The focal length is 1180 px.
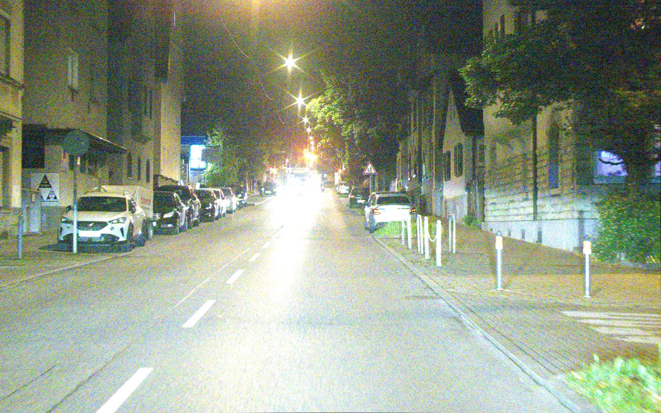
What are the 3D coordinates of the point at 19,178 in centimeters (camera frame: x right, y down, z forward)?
(-890, -69, 3403)

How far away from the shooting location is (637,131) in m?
24.7

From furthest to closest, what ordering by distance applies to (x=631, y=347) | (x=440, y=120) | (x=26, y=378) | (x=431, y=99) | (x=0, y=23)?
(x=431, y=99), (x=440, y=120), (x=0, y=23), (x=631, y=347), (x=26, y=378)

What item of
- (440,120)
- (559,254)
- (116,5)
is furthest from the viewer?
(440,120)

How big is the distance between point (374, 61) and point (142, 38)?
15.1 meters

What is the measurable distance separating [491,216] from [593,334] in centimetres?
3189

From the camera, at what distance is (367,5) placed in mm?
64261

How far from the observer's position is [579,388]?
8.88 m

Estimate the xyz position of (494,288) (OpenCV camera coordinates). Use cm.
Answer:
(261, 134, 1848)

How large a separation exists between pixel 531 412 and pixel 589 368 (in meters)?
1.91

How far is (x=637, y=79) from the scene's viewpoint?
22.1 m

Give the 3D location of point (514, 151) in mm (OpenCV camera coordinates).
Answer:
(6110, -1645, 38791)

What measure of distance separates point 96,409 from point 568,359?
4.48 m

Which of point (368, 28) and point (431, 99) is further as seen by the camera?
point (431, 99)

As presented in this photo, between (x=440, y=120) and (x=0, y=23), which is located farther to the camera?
(x=440, y=120)

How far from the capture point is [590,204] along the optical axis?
27678mm

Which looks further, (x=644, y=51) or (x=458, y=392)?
(x=644, y=51)

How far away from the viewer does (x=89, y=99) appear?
43.5 meters

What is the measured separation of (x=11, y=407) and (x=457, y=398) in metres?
3.27

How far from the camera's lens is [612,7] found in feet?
73.6

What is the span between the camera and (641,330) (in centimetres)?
1346

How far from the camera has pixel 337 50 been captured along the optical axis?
64057 millimetres

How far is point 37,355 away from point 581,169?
1945cm
